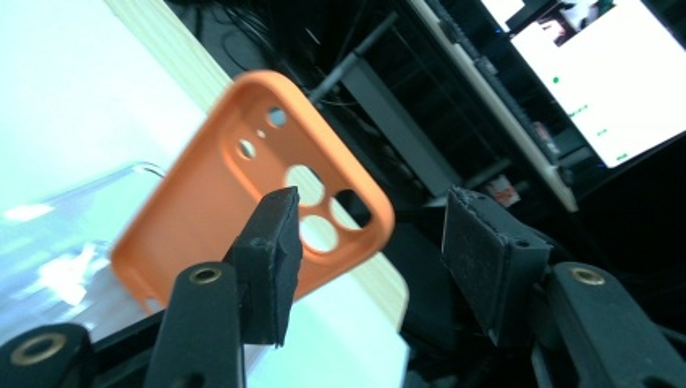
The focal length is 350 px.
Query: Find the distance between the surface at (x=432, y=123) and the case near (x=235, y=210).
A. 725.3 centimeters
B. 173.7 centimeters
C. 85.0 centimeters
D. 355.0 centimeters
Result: B
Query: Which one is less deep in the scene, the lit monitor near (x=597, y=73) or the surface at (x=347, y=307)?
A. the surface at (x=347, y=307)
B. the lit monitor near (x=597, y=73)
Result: A
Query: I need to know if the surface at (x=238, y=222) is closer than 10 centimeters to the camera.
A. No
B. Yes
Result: A
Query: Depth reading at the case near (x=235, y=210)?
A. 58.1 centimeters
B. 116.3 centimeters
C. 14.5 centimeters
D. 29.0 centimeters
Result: C
